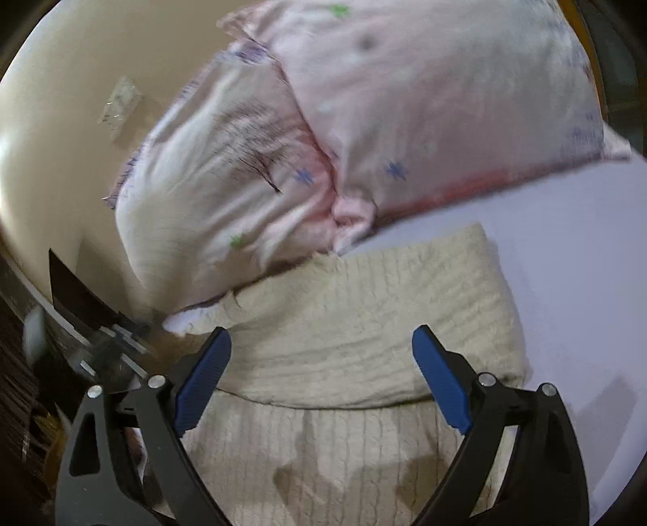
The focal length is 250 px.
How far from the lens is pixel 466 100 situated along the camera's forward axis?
170mm

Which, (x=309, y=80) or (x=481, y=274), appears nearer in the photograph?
(x=481, y=274)

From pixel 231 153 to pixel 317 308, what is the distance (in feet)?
0.743

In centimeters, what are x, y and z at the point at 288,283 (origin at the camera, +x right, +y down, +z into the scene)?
(-4.5, 2.3, 34.6)

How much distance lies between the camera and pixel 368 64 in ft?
0.599

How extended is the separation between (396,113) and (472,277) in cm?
17.4

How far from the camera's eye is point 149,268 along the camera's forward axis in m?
0.413

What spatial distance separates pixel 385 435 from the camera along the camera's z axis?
0.154 metres

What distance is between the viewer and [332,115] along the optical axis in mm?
239

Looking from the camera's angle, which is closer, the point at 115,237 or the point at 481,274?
the point at 481,274

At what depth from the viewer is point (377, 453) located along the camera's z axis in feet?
0.479

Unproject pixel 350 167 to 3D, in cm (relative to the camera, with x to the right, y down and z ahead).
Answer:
(3.4, -11.3, 26.7)

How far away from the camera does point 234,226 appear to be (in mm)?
335

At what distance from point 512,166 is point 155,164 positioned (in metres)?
0.503

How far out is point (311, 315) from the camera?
282mm

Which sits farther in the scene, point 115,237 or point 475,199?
point 115,237

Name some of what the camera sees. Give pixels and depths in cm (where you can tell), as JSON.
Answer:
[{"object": "pink pillow", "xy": [323, 120], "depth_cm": 25.1}, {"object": "purple sheet", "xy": [578, 250]}, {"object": "cream sweater", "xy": [363, 324], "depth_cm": 23.5}]

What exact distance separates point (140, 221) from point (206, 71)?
11.27 inches
